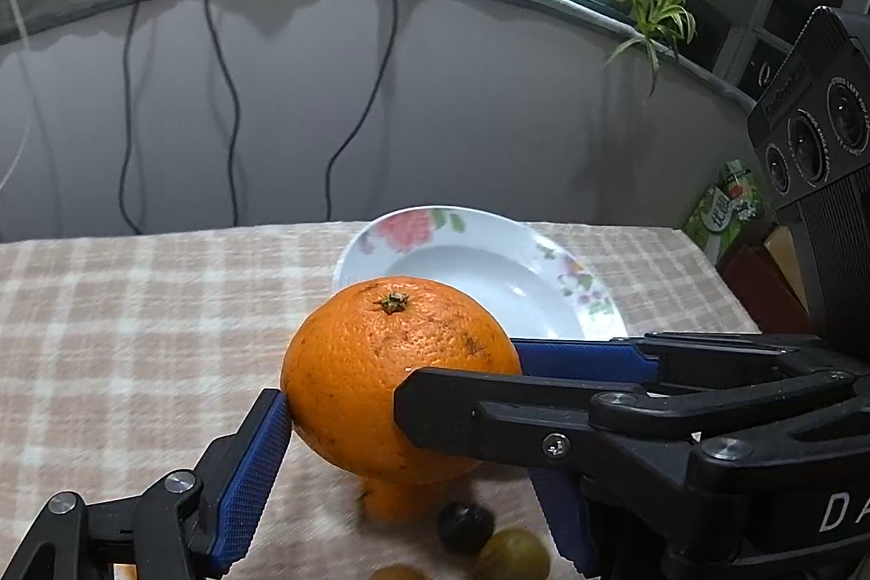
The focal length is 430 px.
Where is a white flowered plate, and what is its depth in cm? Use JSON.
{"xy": [514, 271], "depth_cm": 28.6}
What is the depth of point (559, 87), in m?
0.470
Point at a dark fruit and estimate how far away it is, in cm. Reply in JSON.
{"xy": [464, 527], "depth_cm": 15.5}
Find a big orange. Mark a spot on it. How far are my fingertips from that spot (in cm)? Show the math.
Where the fingertips would meet: pixel (402, 395), depth: about 13.1 cm
Big orange: pixel (350, 353), depth: about 10.6 cm
Forward = object depth - fingertip depth = 10.6 - 13.1 = -2.5 cm
Right of the fingertips: about -1.3 cm
Down from the fingertips: about -1.7 cm
Total distance = sqrt(forward^2 + right^2 + down^2) = sqrt((-2.5)^2 + (-1.3)^2 + (-1.7)^2) = 3.3 cm
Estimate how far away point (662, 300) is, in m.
0.337
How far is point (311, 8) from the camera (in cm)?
33.2
